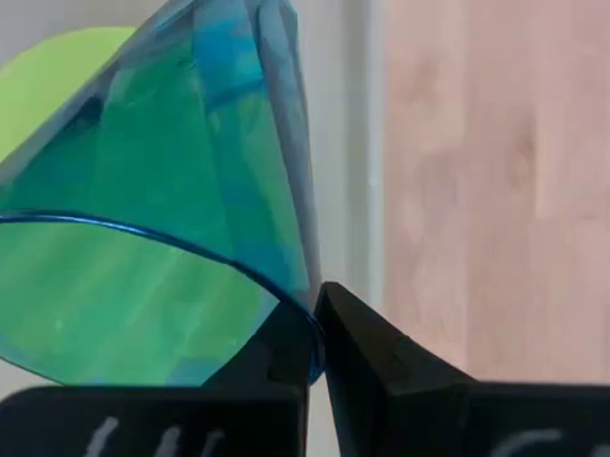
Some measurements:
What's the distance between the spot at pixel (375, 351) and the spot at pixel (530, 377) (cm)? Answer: ~28.4 centimeters
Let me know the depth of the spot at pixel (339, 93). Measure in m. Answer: That's 0.290 meters.
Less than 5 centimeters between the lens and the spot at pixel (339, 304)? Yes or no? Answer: No
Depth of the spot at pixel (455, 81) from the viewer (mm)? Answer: It's 292 millimeters away.
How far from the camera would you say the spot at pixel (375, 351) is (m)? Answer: I'd say 0.070 meters.
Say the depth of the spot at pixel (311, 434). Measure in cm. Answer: It's 29.5 centimeters away.
